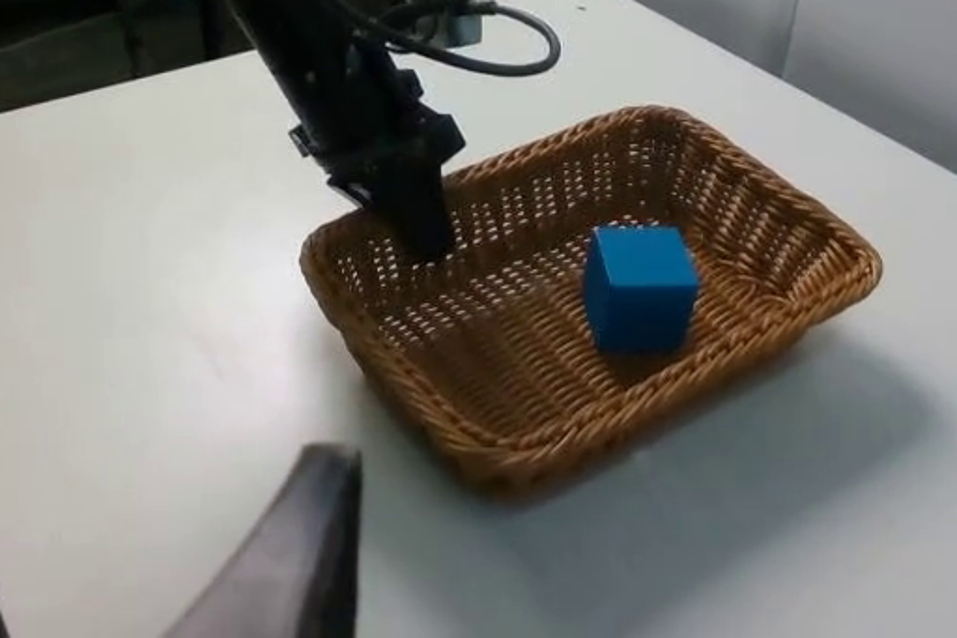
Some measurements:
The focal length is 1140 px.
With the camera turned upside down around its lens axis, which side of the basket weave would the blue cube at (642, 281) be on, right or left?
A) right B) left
B)
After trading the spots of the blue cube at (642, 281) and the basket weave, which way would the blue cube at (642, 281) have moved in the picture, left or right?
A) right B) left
B)
